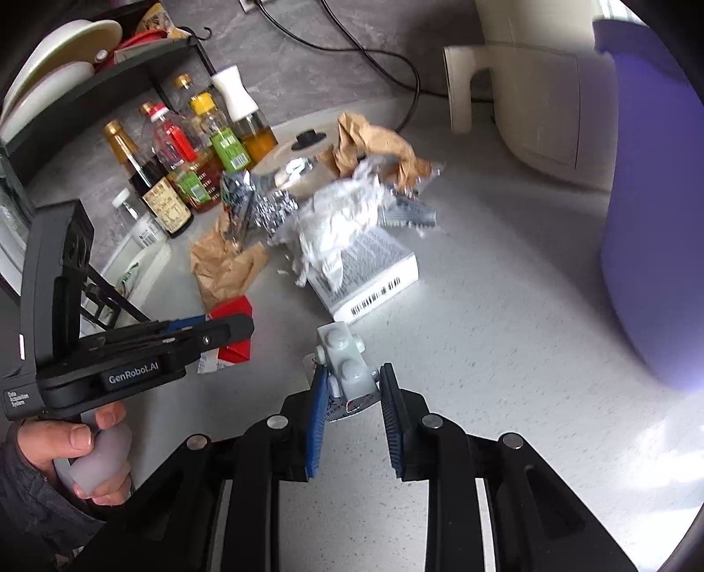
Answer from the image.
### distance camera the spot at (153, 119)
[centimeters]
About 26.5cm

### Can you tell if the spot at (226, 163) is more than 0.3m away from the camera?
Yep

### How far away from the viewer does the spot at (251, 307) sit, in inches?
About 8.1in

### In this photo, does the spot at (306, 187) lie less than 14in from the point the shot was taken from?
Yep

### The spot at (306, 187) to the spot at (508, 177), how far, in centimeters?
About 21.0cm

